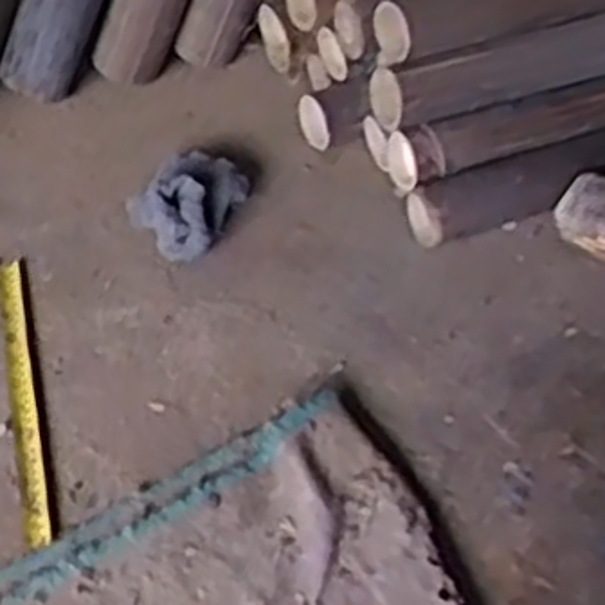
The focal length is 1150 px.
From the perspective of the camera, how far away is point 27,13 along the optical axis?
3.547ft

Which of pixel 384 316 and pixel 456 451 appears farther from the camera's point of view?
pixel 384 316

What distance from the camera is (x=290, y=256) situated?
3.370 ft

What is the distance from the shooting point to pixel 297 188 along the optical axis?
109.1 cm

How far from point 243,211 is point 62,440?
287 mm

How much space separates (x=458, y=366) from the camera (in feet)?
3.077

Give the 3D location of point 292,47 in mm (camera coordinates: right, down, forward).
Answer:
(-9, -248, 1110)

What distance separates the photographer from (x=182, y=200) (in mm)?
1010

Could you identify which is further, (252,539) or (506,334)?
(506,334)

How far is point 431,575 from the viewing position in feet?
2.646

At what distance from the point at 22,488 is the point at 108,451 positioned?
7.1 centimetres

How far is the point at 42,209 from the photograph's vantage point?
1.083 metres

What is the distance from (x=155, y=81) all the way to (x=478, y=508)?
0.563 meters

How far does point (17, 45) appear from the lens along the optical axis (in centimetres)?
110.9

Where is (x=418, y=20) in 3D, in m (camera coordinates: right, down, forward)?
(0.099, -0.240, 0.978)

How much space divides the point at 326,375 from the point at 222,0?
0.425 meters

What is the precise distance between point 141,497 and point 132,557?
4.9cm

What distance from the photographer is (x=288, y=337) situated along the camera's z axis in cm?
96.4

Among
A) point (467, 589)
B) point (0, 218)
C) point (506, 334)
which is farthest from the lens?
point (0, 218)

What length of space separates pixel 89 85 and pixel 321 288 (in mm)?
360

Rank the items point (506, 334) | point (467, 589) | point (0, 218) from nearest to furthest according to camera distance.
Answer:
point (467, 589)
point (506, 334)
point (0, 218)

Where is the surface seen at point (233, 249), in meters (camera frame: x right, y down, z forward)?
(-0.062, -0.048, 1.034)
